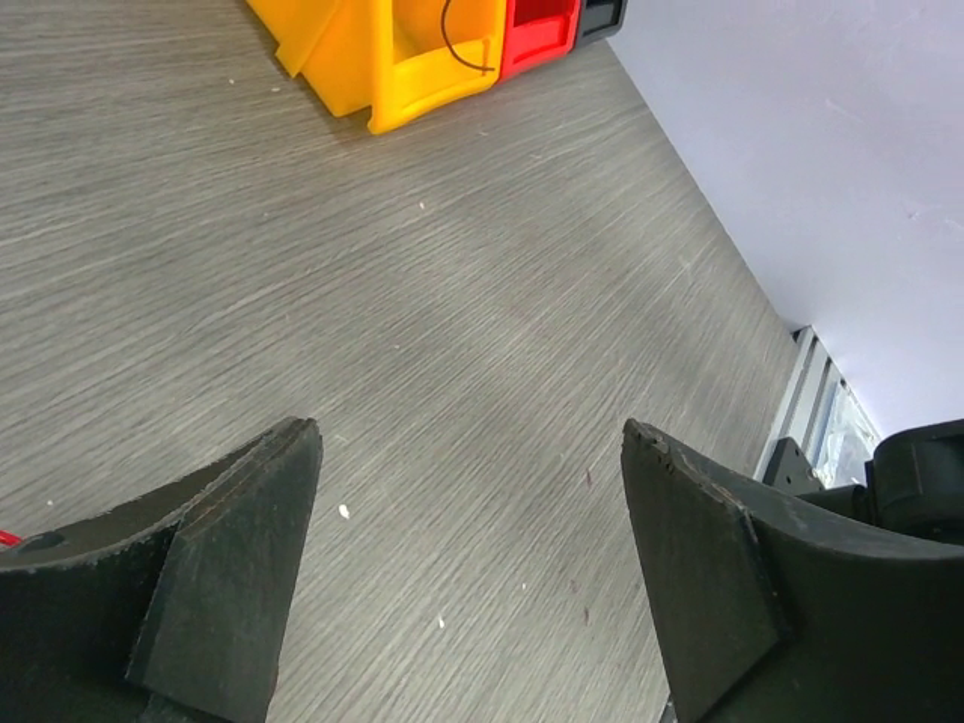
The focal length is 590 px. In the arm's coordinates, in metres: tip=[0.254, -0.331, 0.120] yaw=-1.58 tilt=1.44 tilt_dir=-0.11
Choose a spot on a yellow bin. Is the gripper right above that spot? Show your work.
Yellow bin: at (380, 53)
Going straight down, the gripper lands at: (304, 525)
Error right in the picture ≈ -0.022 m (as if seen from straight overhead; perspective puts the point's pixel right of the landing spot)
Error up in the picture ≈ 0.194 m
Picture right, in the arm's axes = (cos(yaw), sin(yaw)) = (cos(-1.58), sin(-1.58)) = (-0.009, -1.000)
Picture up, in the arm's axes = (-sin(yaw), cos(yaw)) = (1.000, -0.009)
Move = error right × picture right + error up × picture up = -0.022 × (-0.009, -1.000) + 0.194 × (1.000, -0.009) = (0.194, 0.020) m
Target = tip + move = (0.254, -0.331) + (0.194, 0.020) = (0.448, -0.311) m
Length of the move = √(0.194² + 0.020²) = 0.195 m
Lined up (within 0.02 m)? 0.195 ≥ 0.02, so no
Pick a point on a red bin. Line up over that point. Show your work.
Red bin: at (539, 26)
Going straight down, the gripper lands at: (304, 525)
Error right in the picture ≈ 0.092 m
Error up in the picture ≈ 0.342 m
Picture right, in the arm's axes = (cos(yaw), sin(yaw)) = (cos(-1.58), sin(-1.58)) = (-0.009, -1.000)
Picture up, in the arm's axes = (-sin(yaw), cos(yaw)) = (1.000, -0.009)
Move = error right × picture right + error up × picture up = 0.092 × (-0.009, -1.000) + 0.342 × (1.000, -0.009) = (0.341, -0.095) m
Target = tip + move = (0.254, -0.331) + (0.341, -0.095) = (0.595, -0.426) m
Length of the move = √(0.341² + (-0.095)²) = 0.354 m
Lined up before moving (within 0.02 m)? 0.354 ≥ 0.02, so no
